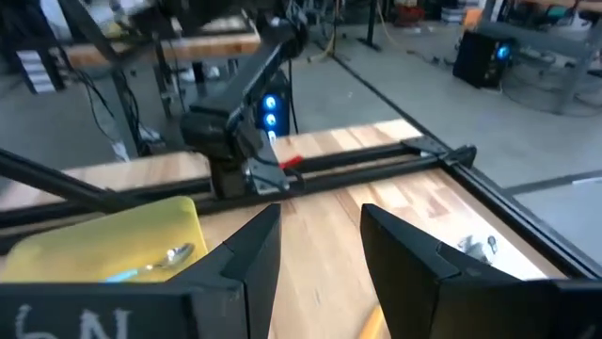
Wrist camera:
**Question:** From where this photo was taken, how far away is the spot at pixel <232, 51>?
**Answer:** 1.28 m.

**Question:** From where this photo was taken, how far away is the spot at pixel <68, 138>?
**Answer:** 2.23 m.

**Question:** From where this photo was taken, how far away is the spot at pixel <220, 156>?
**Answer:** 0.40 m.

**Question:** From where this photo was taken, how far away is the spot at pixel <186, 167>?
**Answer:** 0.55 m.

